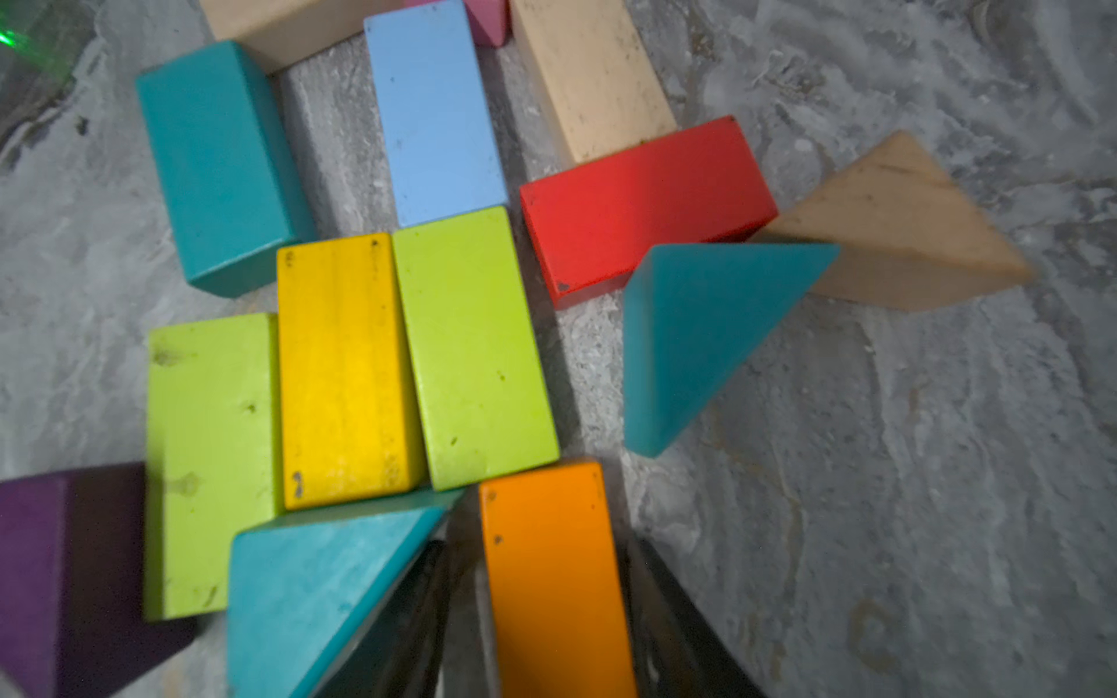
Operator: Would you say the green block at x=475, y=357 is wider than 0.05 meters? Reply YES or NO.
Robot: NO
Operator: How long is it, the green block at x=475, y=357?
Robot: 0.055 meters
